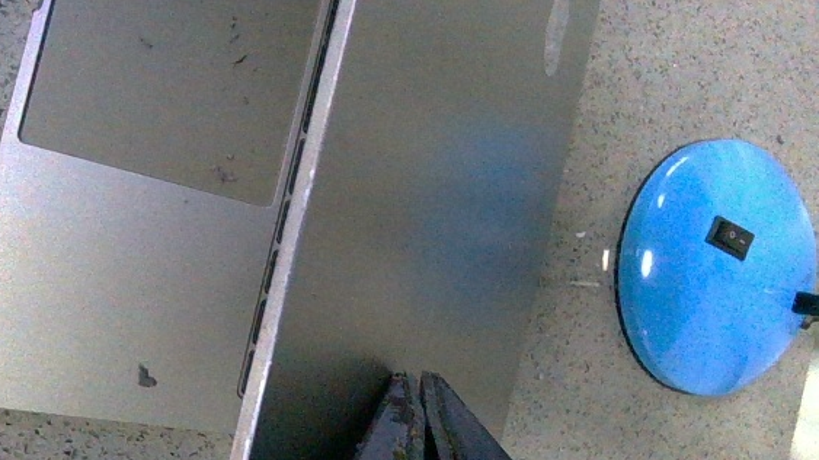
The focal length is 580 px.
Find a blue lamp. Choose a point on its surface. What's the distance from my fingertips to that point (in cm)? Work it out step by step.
Where the fingertips would meet: at (399, 391), depth ≈ 10.0 cm
Blue lamp: at (717, 248), depth ≈ 28.4 cm
Ahead = object depth - fingertip depth = 28.4 - 10.0 = 18.4 cm
Right of the fingertips ≈ 17.2 cm
Down from the fingertips ≈ -2.9 cm
Distance = sqrt(ahead^2 + right^2 + down^2) = sqrt(18.4^2 + 17.2^2 + (-2.9)^2) = 25.4 cm
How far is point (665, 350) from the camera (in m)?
0.294
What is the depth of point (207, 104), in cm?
20.2
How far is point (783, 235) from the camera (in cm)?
30.8
